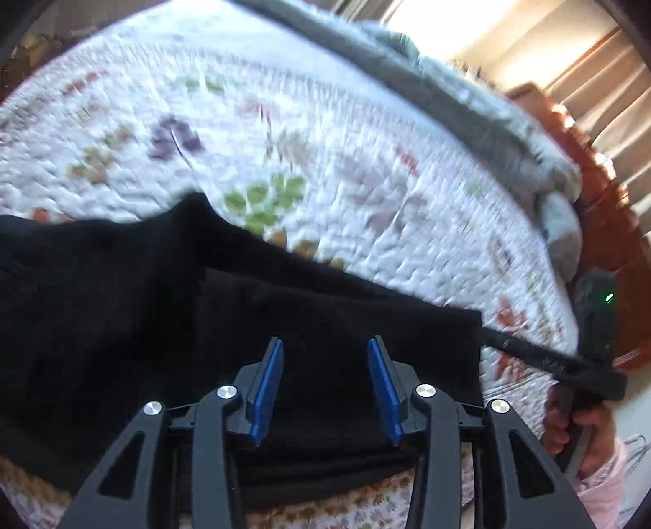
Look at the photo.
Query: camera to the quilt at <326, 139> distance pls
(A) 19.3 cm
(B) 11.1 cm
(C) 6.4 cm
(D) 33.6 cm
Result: D
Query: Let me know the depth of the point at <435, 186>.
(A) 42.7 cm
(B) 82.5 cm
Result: A
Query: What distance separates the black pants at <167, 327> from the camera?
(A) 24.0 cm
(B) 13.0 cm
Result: B
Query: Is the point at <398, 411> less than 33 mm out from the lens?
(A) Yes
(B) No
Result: B
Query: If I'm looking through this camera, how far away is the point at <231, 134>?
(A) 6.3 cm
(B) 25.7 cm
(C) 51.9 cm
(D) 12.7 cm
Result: B
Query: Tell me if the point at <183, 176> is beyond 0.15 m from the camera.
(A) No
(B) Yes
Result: B
